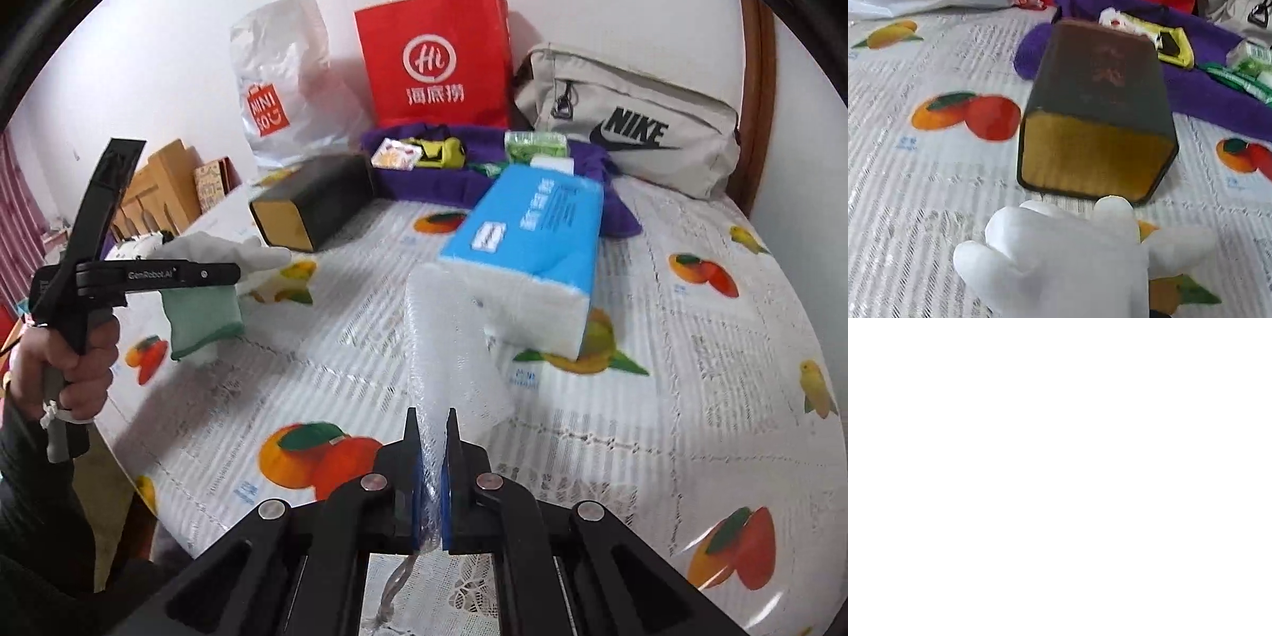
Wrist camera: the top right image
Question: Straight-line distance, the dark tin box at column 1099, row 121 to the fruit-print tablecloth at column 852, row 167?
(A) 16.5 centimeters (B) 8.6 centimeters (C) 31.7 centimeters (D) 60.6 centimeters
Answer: A

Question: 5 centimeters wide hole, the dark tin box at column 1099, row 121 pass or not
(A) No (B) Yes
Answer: A

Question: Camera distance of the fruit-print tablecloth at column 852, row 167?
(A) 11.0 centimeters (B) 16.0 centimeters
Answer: B

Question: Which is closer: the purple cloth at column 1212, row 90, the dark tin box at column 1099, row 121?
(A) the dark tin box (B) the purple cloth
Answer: A

